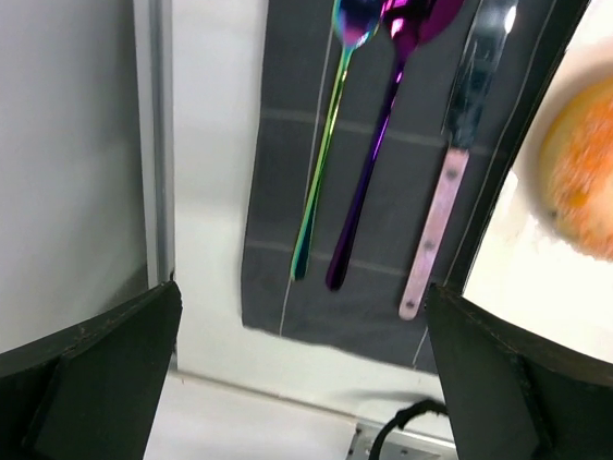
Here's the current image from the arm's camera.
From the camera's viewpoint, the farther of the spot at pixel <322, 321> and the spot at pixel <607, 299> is the spot at pixel <322, 321>.
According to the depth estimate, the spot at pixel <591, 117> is 177 millimetres from the camera.
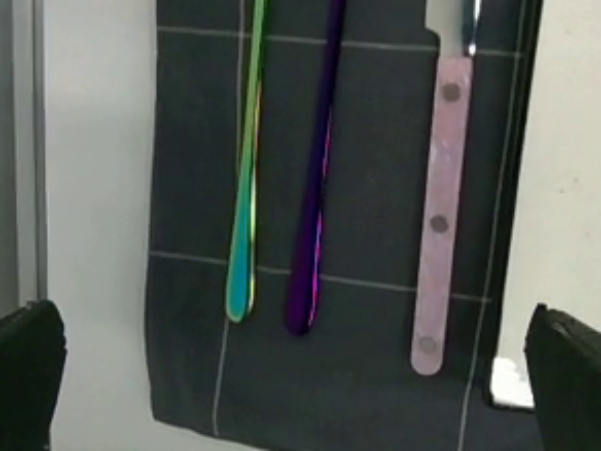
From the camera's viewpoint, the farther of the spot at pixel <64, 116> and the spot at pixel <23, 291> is the spot at pixel <23, 291>.
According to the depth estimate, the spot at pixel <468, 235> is 287 millimetres from the camera.
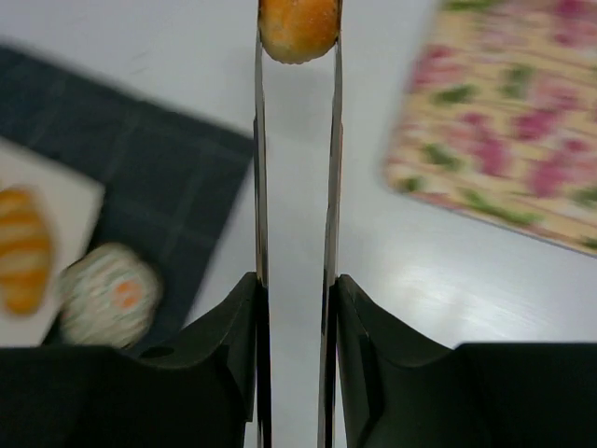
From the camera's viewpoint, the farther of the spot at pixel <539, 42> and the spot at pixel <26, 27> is the spot at pixel <26, 27>.
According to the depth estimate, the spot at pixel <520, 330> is 316 millimetres from the camera.
